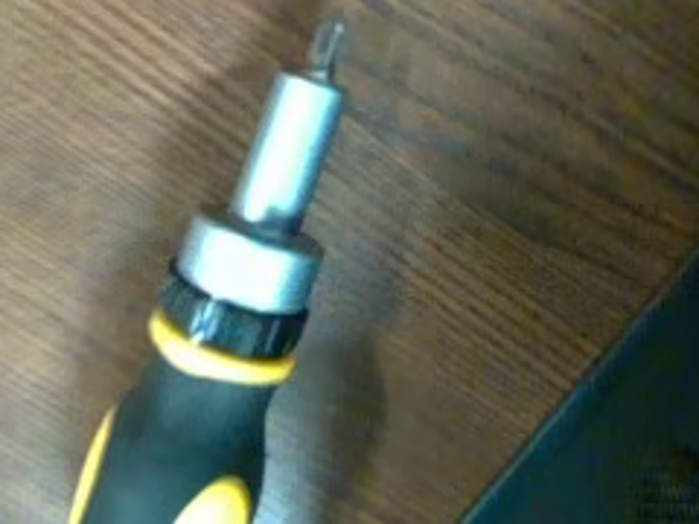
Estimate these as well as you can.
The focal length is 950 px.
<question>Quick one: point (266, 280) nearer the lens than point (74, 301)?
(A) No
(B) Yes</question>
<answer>(B) Yes</answer>
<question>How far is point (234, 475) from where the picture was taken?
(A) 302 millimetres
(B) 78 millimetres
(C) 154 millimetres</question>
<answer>(C) 154 millimetres</answer>
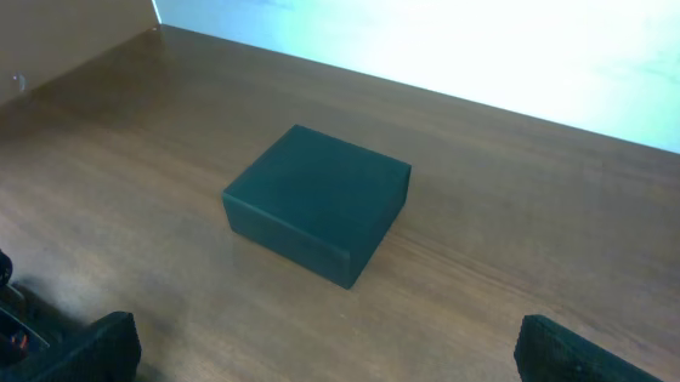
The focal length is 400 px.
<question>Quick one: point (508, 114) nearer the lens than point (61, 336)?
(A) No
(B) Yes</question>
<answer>(A) No</answer>
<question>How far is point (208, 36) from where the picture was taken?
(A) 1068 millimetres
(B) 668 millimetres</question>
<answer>(A) 1068 millimetres</answer>
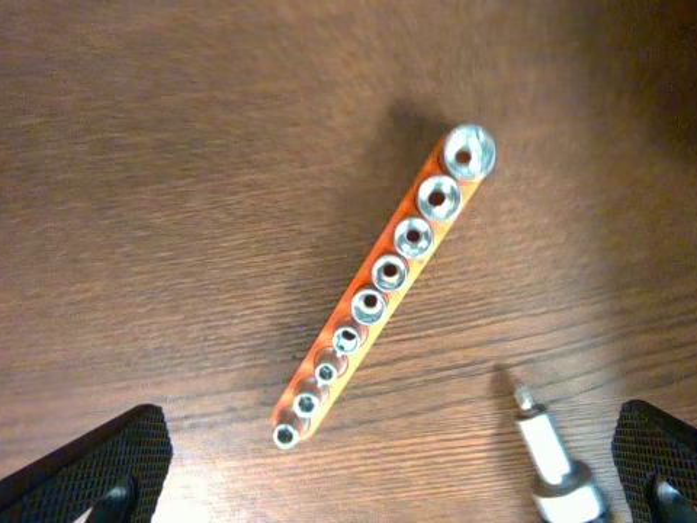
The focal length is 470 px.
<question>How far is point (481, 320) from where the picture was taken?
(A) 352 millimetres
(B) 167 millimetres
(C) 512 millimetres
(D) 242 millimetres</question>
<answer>(B) 167 millimetres</answer>
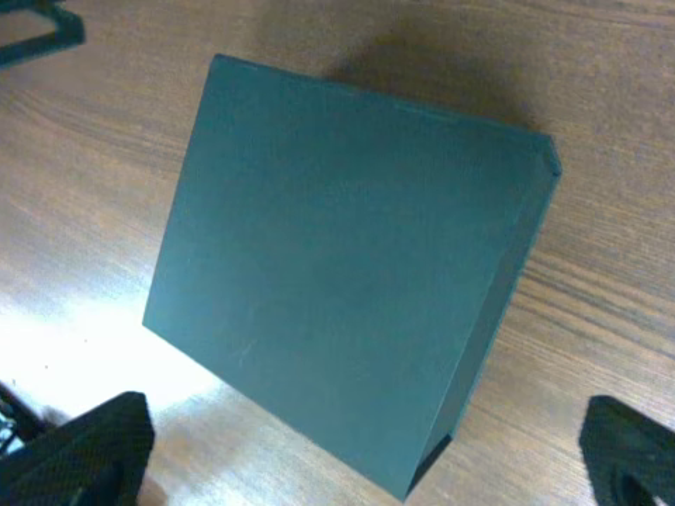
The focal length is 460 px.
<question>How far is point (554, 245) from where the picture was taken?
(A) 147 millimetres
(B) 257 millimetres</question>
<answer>(B) 257 millimetres</answer>
